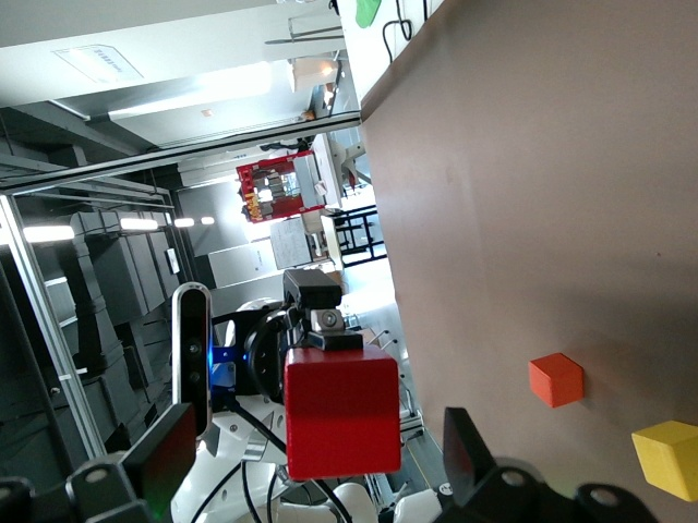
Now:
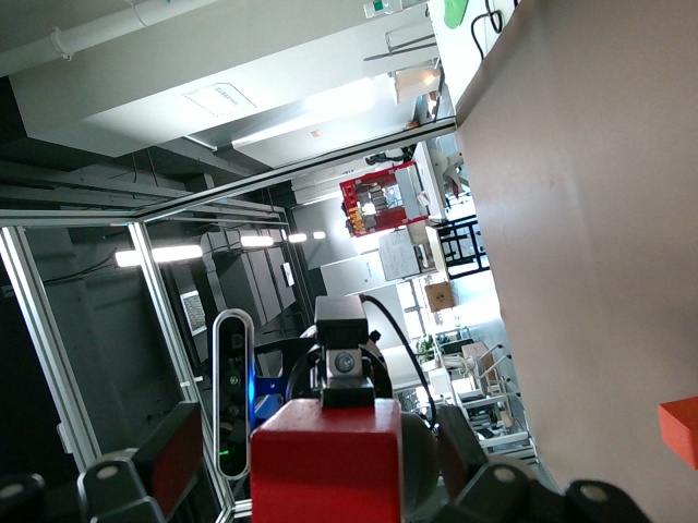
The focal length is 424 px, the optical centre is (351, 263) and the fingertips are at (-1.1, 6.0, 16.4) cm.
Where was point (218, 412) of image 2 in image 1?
[179, 379]
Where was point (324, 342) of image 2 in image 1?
[306, 305]
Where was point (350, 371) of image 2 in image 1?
[334, 325]
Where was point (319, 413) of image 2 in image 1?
[322, 354]
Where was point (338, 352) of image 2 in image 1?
[323, 311]
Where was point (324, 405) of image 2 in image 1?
[325, 348]
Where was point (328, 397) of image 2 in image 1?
[328, 342]
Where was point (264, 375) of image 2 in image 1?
[217, 344]
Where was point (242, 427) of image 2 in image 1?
[203, 392]
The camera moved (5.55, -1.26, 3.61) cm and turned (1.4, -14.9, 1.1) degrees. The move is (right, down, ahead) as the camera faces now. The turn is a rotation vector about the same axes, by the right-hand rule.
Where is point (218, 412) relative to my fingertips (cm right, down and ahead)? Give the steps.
Match in image 1: (179, 379)
Lens distortion: small
Corrected for the turn = (179, 379) rotated by (-1.4, 14.9, -1.1) degrees = (299, 384)
Disparity in x = 299 - 218 = 81 px
Pixels from centre = 299 - 351 = -52 px
Depth = (focal length * move right - pixels from centre * move ahead) / disparity = (424 * 5.55 - (-52) * 3.61) / 81 = (2353.2 - (-187.72)) / 81 = 2540.92 / 81 = 31.4 cm
Right of the camera ~ -9.9 cm
Down from the camera ~ 11.2 cm
Offset = (right, down, depth) - fingertips = (-9.9, 11.2, 31.4) - (-1.1, 6.0, 16.4) = (-8.8, 5.2, 15.0) cm
Would the fingertips close on that exact spot? no
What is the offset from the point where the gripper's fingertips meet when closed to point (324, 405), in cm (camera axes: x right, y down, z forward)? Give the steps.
Match in image 1: (325, 348)
Lens distortion: small
Corrected for the turn = (325, 348) rotated by (-1.4, 14.9, -1.1) degrees = (438, 360)
Disparity in x = 438 - 324 = 114 px
Pixels from centre = 438 - 351 = 87 px
Depth = (focal length * move right - pixels from centre * move ahead) / disparity = (424 * 5.55 - 87 * 3.61) / 114 = (2353.2 - 314.07) / 114 = 2039.13 / 114 = 17.9 cm
Right of the camera = (x - centre x) * depth / focal length = (324 - 351) * 17.9 / 424 = -1.1 cm
Down from the camera = (y - centre y) * depth / focal length = (405 - 263) * 17.9 / 424 = 6.0 cm
Offset = (right, down, depth) - fingertips = (-1.1, 6.0, 17.9) - (-1.1, 6.0, 16.4) = (0.0, 0.0, 1.5) cm
Would the fingertips close on that exact spot? no
